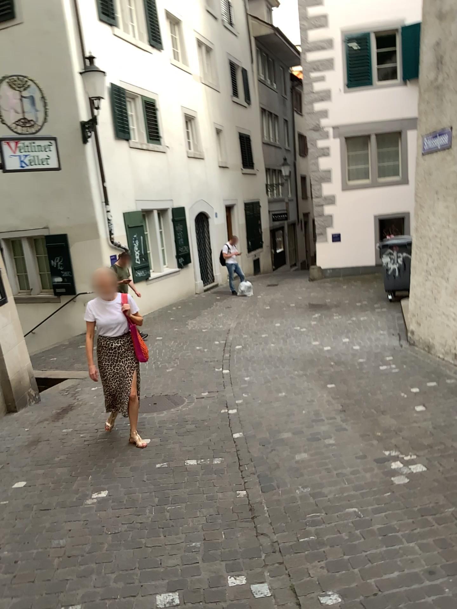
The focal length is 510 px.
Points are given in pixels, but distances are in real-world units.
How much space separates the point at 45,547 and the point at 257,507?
126cm

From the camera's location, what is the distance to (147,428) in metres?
4.86

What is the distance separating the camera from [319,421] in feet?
15.1

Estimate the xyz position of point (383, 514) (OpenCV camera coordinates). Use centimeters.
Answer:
(88, 121, 290)

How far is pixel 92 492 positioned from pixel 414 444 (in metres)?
2.37

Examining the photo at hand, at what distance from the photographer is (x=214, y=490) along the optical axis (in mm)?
3488

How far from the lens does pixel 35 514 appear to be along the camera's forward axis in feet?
10.9

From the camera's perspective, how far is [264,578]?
2469 millimetres

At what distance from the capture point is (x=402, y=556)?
2.49 metres

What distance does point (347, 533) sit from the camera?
2.76m

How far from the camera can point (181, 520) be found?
10.1 ft

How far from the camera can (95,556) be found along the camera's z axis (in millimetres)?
2758

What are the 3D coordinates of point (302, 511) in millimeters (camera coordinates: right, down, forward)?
(439, 1258, 3061)

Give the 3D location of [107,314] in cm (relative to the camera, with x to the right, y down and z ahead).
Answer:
(-108, 10, 448)
